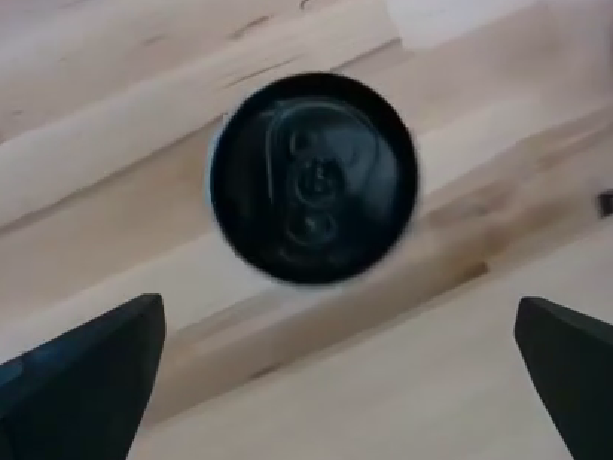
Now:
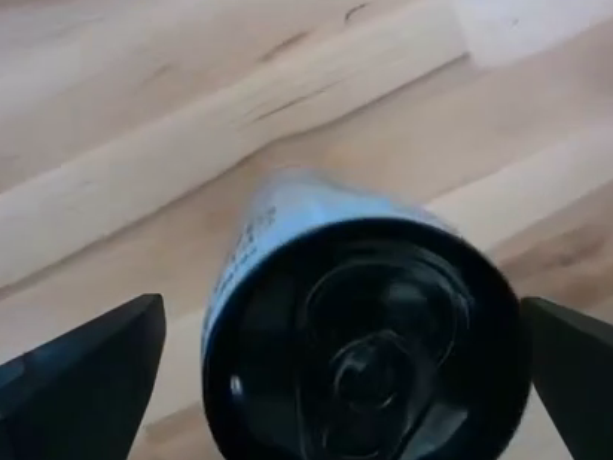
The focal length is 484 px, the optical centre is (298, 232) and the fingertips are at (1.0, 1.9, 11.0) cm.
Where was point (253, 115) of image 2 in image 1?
[225, 81]
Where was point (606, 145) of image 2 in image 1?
[509, 116]
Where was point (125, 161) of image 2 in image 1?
[116, 116]
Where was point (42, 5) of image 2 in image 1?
out of view
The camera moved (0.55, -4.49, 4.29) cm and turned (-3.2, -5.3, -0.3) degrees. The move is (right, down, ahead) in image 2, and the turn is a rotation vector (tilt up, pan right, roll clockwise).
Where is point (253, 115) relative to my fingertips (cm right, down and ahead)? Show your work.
Same point in image 1: (225, 81)
Lens distortion: small
Without the rotation = (225, 81) rotated by (3.2, 5.3, 0.3) degrees = (270, 52)
Parallax in y = 52 - 115 = -63 px
Pixels from centre = 52 - 232 = -180 px
Depth = (focal length · move down - pixels from centre · move ahead) / parallax = (484 · (-4.49) - (-180) · 4.29) / (-63) = (-2173.16 - (-772.2)) / (-63) = -1400.96 / (-63) = 22.2 cm
Right of the camera = (x - centre x) · depth / focal length = (253 - 298) · 22.2 / 484 = -2.1 cm
Down from the camera = (y - centre y) · depth / focal length = (115 - 232) · 22.2 / 484 = -5.4 cm
From the fingertips = (right, down, depth) - fingertips = (-2.1, -5.4, 22.2) - (1.0, 1.9, 11.0) = (-3.1, -7.3, 11.2) cm
Is that point where the fingertips would close? no
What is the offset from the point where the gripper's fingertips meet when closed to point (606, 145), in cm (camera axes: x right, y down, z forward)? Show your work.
Same point in image 1: (509, 116)
Lens distortion: small
Without the rotation = (509, 116) rotated by (3.2, 5.3, 0.3) degrees = (569, 82)
Parallax in y = 82 - 145 = -63 px
Pixels from centre = 82 - 232 = -150 px
Depth = (focal length · move down - pixels from centre · move ahead) / parallax = (484 · (-4.49) - (-150) · 4.29) / (-63) = (-2173.16 - (-643.5)) / (-63) = -1529.66 / (-63) = 24.3 cm
Right of the camera = (x - centre x) · depth / focal length = (606 - 298) · 24.3 / 484 = 15.5 cm
Down from the camera = (y - centre y) · depth / focal length = (145 - 232) · 24.3 / 484 = -4.4 cm
From the fingertips = (right, down, depth) - fingertips = (15.5, -4.4, 24.3) - (1.0, 1.9, 11.0) = (14.5, -6.3, 13.3) cm
Is that point where the fingertips would close? no
